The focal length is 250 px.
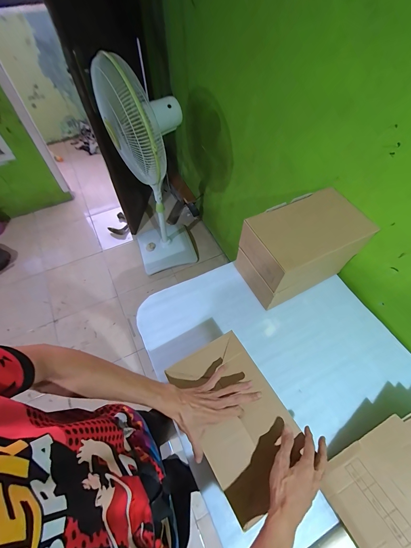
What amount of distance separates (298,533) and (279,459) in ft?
0.83

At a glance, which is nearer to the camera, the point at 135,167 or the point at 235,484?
the point at 235,484

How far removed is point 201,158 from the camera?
163.7cm

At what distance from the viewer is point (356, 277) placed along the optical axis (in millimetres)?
808

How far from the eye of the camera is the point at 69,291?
69.15 inches

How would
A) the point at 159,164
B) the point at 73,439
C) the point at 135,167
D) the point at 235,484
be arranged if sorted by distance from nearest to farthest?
the point at 73,439
the point at 235,484
the point at 159,164
the point at 135,167

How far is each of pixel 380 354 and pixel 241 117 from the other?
110.5 centimetres

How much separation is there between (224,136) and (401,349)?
3.995 ft

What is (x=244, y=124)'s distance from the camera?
1153 millimetres

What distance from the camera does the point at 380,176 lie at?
2.013 feet

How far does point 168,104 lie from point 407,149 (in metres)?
0.81

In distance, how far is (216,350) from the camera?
0.60 m

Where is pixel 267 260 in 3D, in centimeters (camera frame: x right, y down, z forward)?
(16.6, -3.7, 66.6)

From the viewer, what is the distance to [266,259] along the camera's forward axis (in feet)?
2.19

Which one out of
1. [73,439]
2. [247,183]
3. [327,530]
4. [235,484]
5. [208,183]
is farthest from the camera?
[208,183]

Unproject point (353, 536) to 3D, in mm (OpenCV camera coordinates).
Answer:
(304, 537, 505)

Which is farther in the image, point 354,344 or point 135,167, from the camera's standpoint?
point 135,167

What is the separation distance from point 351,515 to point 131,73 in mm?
1262

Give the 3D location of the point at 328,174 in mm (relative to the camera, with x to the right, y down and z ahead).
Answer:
(393, -319, 788)

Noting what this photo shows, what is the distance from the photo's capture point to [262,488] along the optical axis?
1.527ft

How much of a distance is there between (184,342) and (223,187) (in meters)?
1.16

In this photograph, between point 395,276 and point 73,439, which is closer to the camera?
point 73,439

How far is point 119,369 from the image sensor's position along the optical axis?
17.32 inches
